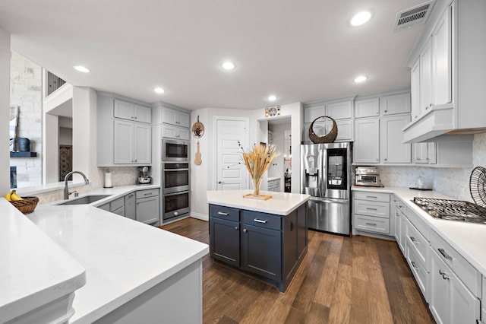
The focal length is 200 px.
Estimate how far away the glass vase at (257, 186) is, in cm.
252.7
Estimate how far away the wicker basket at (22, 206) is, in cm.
151.2
